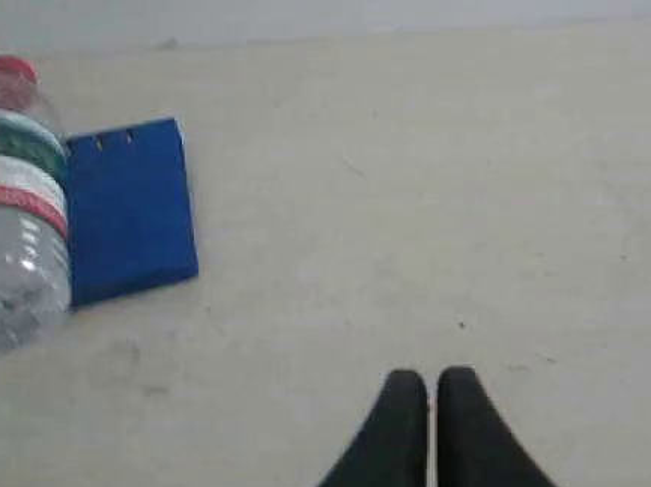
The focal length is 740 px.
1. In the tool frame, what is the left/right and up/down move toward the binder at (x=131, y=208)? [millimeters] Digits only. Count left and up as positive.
(+178, -76)
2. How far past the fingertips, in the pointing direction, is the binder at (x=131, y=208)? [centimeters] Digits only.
32.1
